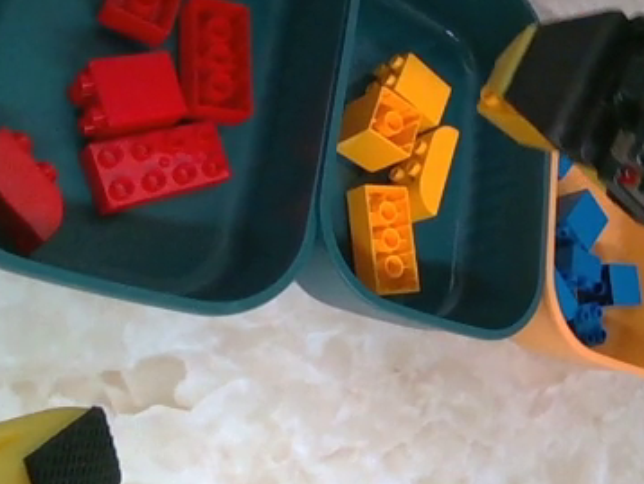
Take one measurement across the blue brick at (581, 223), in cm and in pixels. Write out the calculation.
True span ≈ 4.0 cm
Opposite edges: (580, 243), (584, 191)
Span in pixels = √((584 − 580)² + (243 − 191)²) = 52 px
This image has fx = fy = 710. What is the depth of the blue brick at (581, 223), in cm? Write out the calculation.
Depth = focal length × true span ÷ span in pixels = 710 × 4.0 ÷ 52 = 54.6 cm
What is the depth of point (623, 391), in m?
0.559
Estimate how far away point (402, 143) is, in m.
0.416
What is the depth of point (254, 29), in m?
0.416
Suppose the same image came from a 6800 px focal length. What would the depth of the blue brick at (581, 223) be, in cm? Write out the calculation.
Depth = focal length × true span ÷ span in pixels = 6800 × 4.0 ÷ 52 = 523.1 cm
